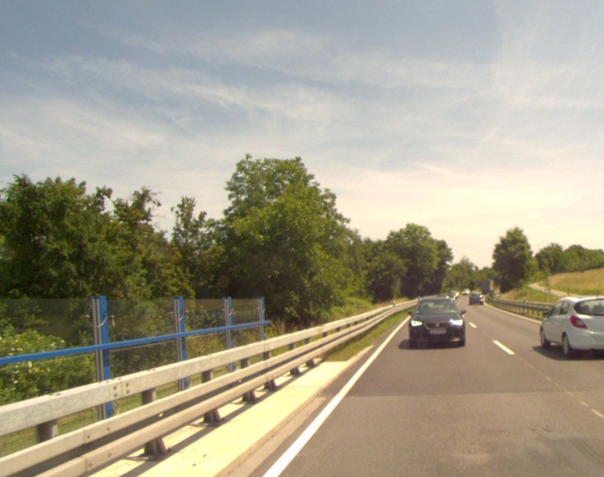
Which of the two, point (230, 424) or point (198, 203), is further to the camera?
point (198, 203)

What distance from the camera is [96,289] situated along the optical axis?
2604cm

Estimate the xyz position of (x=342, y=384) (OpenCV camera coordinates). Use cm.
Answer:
(82, 286, 1020)

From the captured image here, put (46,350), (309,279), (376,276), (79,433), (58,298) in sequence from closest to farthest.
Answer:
1. (79,433)
2. (46,350)
3. (58,298)
4. (309,279)
5. (376,276)

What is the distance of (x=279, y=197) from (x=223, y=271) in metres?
6.54

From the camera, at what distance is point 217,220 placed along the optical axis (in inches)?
1657

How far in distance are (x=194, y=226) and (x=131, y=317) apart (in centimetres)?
1234

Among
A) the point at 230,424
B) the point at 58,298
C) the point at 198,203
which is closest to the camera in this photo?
the point at 230,424

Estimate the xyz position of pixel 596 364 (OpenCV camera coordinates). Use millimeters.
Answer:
(5648, 2355, 8954)

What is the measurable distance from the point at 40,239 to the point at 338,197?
20.5m

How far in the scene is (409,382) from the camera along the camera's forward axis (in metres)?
9.71

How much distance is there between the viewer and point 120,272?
24181 mm

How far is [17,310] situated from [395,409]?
18.6 metres

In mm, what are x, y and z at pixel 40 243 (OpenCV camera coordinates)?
(-9676, 394, 23423)

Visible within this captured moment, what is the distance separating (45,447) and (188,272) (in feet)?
108

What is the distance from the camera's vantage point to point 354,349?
51.6 ft

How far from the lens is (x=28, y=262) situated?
2512 centimetres

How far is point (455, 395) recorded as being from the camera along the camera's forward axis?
902 cm

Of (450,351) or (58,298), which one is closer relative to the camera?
(450,351)

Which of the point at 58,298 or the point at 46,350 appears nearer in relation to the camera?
the point at 46,350

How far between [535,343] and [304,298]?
62.3 ft

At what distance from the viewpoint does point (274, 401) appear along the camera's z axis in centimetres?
851

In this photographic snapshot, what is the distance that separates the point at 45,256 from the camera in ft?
76.9
